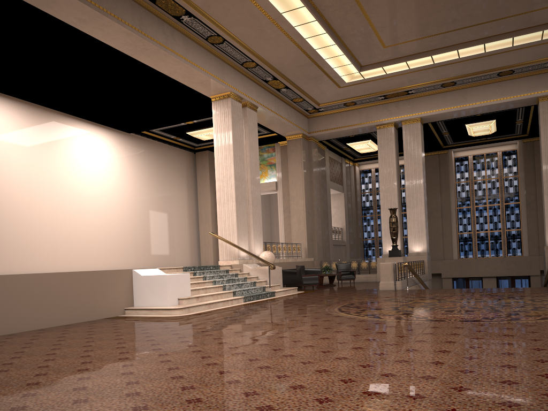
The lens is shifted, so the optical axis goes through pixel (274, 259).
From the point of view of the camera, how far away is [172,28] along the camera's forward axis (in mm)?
12077

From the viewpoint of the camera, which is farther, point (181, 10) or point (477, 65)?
point (477, 65)

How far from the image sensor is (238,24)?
493 inches

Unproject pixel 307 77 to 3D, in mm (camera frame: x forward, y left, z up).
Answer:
(16351, -1160, 6303)

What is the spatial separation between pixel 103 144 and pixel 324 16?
9350 millimetres

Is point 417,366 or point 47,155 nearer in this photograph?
point 417,366

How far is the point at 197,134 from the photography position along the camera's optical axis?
1928 centimetres

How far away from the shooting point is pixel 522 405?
290 centimetres

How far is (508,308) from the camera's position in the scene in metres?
8.00

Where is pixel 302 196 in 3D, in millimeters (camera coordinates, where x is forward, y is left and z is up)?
(19925, -1210, 2683)

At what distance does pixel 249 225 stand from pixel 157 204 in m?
6.05

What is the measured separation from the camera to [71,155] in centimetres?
1613

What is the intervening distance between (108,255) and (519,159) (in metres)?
19.5

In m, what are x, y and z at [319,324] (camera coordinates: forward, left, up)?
(7.05, -0.68, -0.97)

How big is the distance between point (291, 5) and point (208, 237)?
12.1m

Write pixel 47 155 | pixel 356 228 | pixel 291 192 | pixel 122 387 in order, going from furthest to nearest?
pixel 356 228 > pixel 291 192 > pixel 47 155 > pixel 122 387

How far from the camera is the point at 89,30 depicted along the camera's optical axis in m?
10.5

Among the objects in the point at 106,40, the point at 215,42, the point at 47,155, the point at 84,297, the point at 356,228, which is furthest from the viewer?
the point at 356,228

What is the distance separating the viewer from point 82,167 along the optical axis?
1651cm

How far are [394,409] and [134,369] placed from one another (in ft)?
8.51

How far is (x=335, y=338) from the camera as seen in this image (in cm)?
572

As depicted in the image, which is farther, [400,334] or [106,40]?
[106,40]

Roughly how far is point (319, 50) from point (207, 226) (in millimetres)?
10170
